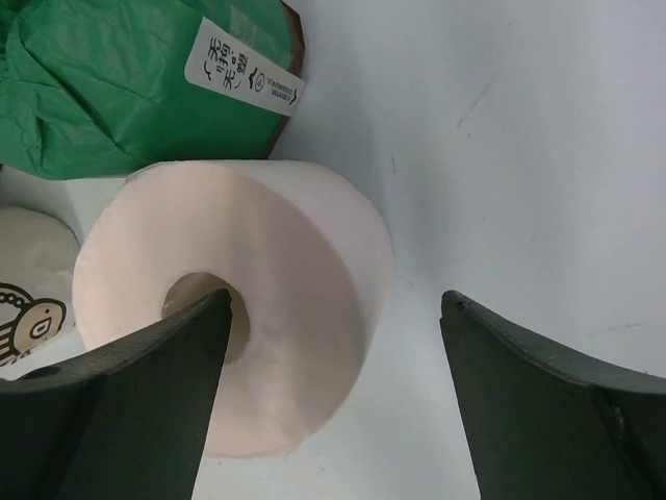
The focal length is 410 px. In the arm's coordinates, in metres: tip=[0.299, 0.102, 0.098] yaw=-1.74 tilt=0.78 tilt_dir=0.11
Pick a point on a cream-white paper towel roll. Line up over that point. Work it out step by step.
Cream-white paper towel roll: at (283, 229)
Going straight down, the gripper lands at: (334, 298)
Offset right in the picture: about -0.010 m
Offset up in the picture: about 0.027 m
Picture right, in the arm's axes = (cos(yaw), sin(yaw)) = (cos(-1.74), sin(-1.74)) = (-0.168, -0.986)
Picture up, in the arm's axes = (-sin(yaw), cos(yaw)) = (0.986, -0.168)
Move = offset right * picture right + offset up * picture up = -0.010 * (-0.168, -0.986) + 0.027 * (0.986, -0.168) = (0.028, 0.005) m
Goal = tip + move = (0.299, 0.102) + (0.028, 0.005) = (0.327, 0.107) m
Distance to move = sqrt(0.028^2 + 0.005^2) = 0.028 m
Lined up to begin with (within 0.02 m)? 0.028 >= 0.02, so no
